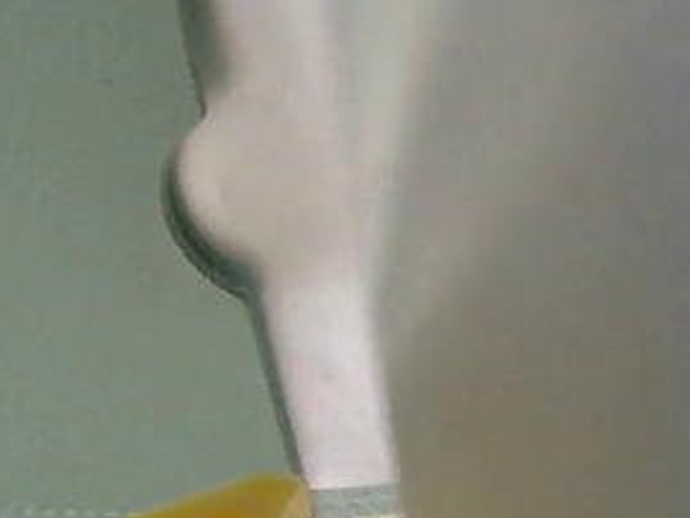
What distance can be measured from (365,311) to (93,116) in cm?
3.6

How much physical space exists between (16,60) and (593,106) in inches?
2.29

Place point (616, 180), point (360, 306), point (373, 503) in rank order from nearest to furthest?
point (616, 180) < point (360, 306) < point (373, 503)

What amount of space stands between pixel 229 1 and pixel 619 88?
38mm

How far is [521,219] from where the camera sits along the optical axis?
3.52 inches

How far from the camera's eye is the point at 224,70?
10.1 cm

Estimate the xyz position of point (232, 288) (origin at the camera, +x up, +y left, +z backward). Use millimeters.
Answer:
(-3, 13, -119)

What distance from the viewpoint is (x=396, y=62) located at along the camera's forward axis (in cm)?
9.2

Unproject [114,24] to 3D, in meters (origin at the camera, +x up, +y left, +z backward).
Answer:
(0.023, 0.022, -0.099)

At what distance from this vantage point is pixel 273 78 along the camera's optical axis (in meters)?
0.10

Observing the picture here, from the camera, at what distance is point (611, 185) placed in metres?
0.09

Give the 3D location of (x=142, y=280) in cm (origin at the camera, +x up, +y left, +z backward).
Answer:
(-0.2, 2.3, -11.9)

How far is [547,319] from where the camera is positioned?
90mm

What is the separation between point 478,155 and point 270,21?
0.95 inches

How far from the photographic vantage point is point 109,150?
0.11 m

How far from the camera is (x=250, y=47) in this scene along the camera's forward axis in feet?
0.32

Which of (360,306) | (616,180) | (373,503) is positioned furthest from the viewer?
(373,503)

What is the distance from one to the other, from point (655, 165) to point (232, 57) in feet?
0.14

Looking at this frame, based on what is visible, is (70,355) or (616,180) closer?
(616,180)

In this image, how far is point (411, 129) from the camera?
9.5 centimetres

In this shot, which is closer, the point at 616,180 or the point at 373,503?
the point at 616,180

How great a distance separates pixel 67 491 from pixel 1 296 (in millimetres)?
32
